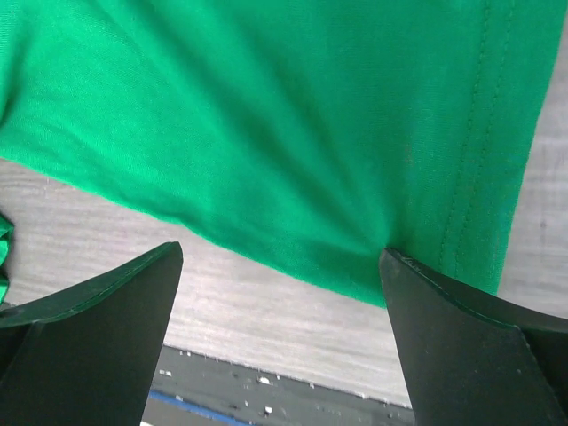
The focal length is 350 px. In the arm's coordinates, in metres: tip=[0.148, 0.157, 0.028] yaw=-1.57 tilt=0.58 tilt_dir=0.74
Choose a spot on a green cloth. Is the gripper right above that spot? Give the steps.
Green cloth: at (314, 133)
Where the gripper would land: (294, 236)
Offset right in the image: about 0.006 m
Offset up in the image: about 0.048 m
Image right, in the arm's axes = (cos(yaw), sin(yaw)) = (cos(-1.57), sin(-1.57)) = (0.001, -1.000)
Image up, in the arm's axes = (-sin(yaw), cos(yaw)) = (1.000, 0.001)
Move = offset right * image right + offset up * image up = 0.006 * (0.001, -1.000) + 0.048 * (1.000, 0.001) = (0.048, -0.006) m
New position = tip + move = (0.148, 0.157) + (0.048, -0.006) = (0.196, 0.151) m
Distance to move = sqrt(0.048^2 + (-0.006)^2) = 0.048 m
Lined up (within 0.02 m)? 0.048 >= 0.02, so no
